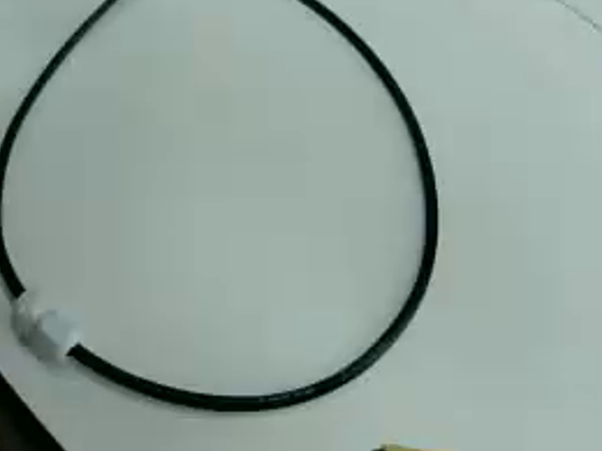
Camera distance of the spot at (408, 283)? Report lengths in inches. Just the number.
9.1

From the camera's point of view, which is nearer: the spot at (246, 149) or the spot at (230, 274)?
spot at (230, 274)

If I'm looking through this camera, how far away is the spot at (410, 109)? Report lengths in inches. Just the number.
11.3

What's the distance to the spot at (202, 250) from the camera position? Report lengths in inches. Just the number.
8.8

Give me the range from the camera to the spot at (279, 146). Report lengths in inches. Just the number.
10.3

